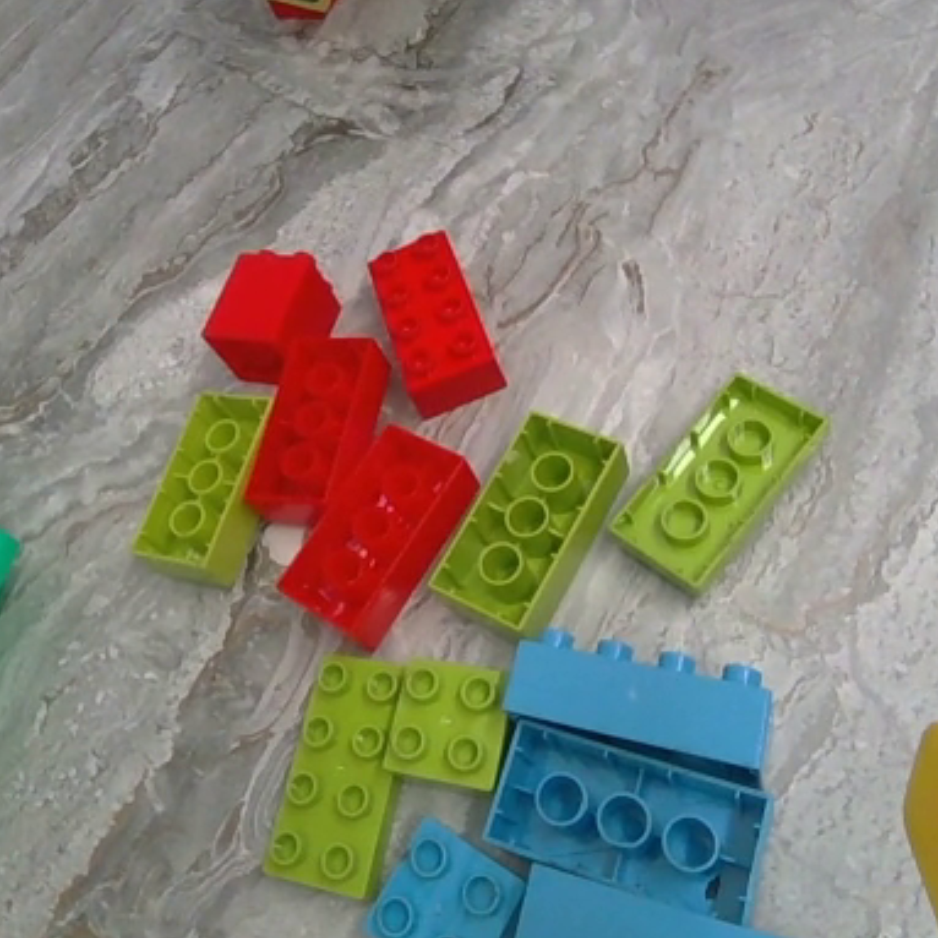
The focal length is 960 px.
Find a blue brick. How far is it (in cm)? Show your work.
Location: (672, 833)
Edge pixels: (499, 781), (759, 862)
Span in pixels = sqrt((759 - 499)**2 + (862 - 781)**2) = 272 px
Physical span ~ 6.4 cm
Depth = focal length * physical span / span in pixels = 960 * 6.4 / 272 = 22.6 cm
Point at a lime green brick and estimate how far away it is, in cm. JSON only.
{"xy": [686, 520], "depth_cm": 27.9}
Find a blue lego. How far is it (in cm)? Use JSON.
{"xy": [442, 917], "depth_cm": 23.6}
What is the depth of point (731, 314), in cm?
31.9
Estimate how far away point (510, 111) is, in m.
0.40
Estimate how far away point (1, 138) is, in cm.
52.2
